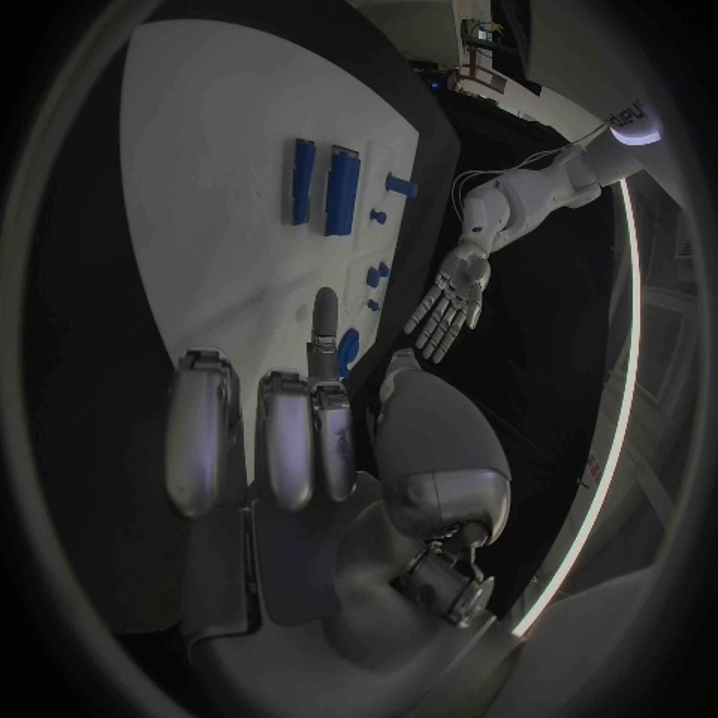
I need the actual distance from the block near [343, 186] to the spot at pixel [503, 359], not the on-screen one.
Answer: 852 millimetres.
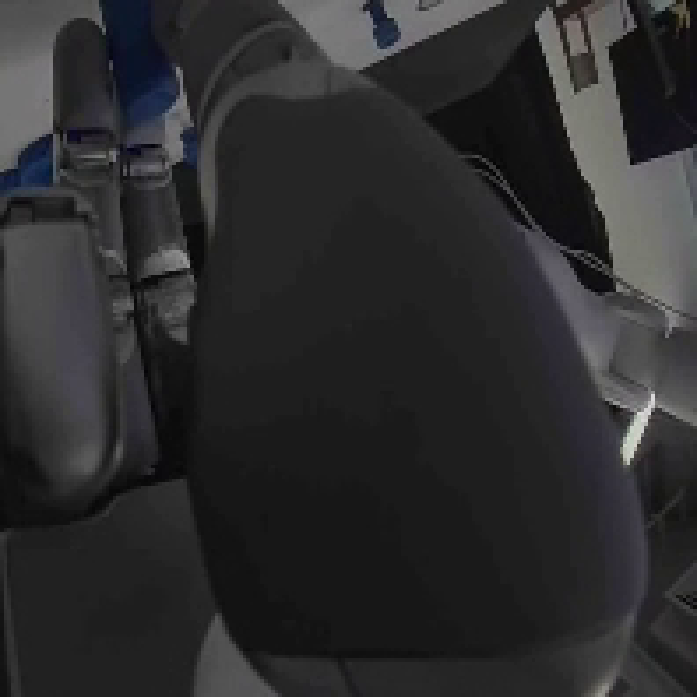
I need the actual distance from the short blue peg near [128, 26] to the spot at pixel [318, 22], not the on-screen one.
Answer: 138 millimetres.
